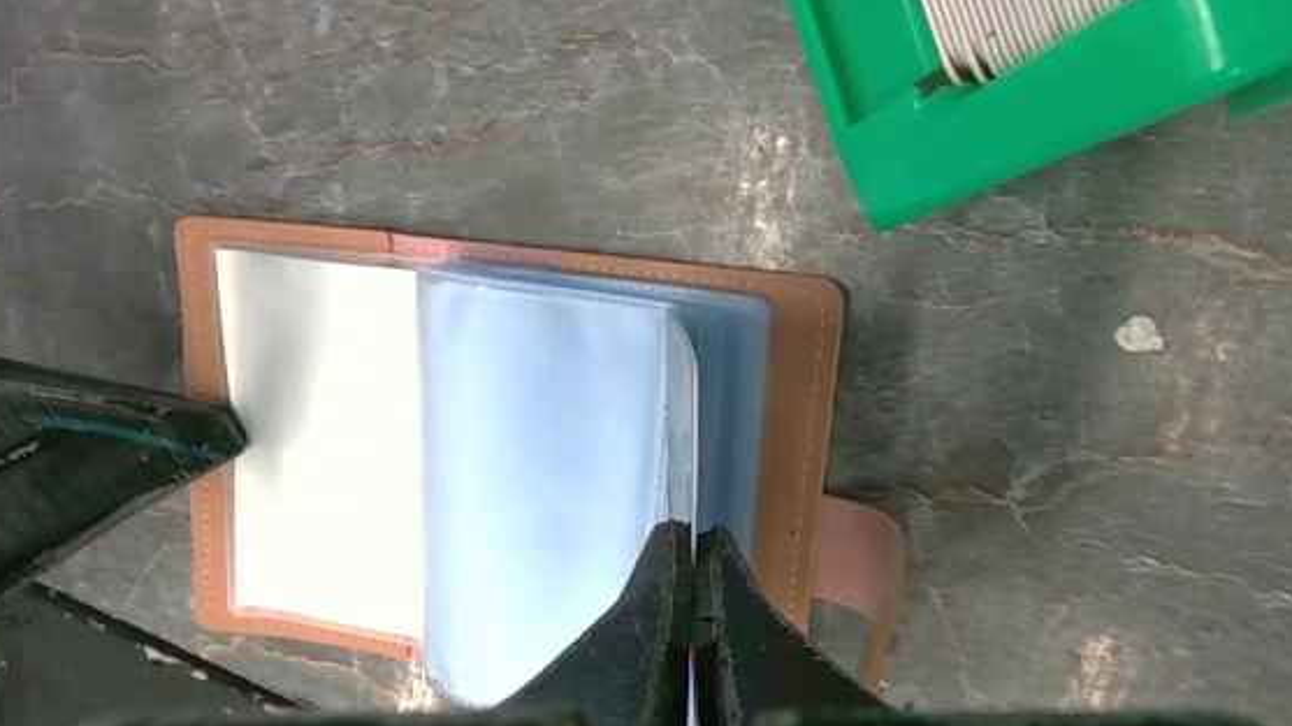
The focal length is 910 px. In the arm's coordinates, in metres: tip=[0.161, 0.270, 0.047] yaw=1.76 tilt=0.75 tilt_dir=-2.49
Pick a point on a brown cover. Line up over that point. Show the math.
Brown cover: pixel (803, 439)
Where the gripper would land: (754, 498)
Error right in the picture ≈ 0.008 m
Error up in the picture ≈ 0.012 m
Picture right, in the arm's axes = (cos(yaw), sin(yaw)) = (cos(1.76), sin(1.76)) = (-0.188, 0.982)
Picture up, in the arm's axes = (-sin(yaw), cos(yaw)) = (-0.982, -0.188)
Move = error right × picture right + error up × picture up = 0.008 × (-0.188, 0.982) + 0.012 × (-0.982, -0.188) = (-0.013, 0.006) m
New position = tip + move = (0.161, 0.270) + (-0.013, 0.006) = (0.148, 0.276) m
Distance to move = √((-0.013)² + 0.006²) = 0.014 m
Lined up before moving (within 0.02 m)? 0.014 < 0.02, so yes
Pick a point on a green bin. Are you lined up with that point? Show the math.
Green bin: pixel (896, 135)
Where the gripper would land: (754, 498)
Error right in the picture ≈ 0.032 m
Error up in the picture ≈ 0.063 m
Picture right, in the arm's axes = (cos(yaw), sin(yaw)) = (cos(1.76), sin(1.76)) = (-0.188, 0.982)
Picture up, in the arm's axes = (-sin(yaw), cos(yaw)) = (-0.982, -0.188)
Move = error right × picture right + error up × picture up = 0.032 × (-0.188, 0.982) + 0.063 × (-0.982, -0.188) = (-0.068, 0.020) m
New position = tip + move = (0.161, 0.270) + (-0.068, 0.020) = (0.093, 0.290) m
Distance to move = √((-0.068)² + 0.020²) = 0.071 m
Lined up (within 0.02 m)? 0.071 ≥ 0.02, so no
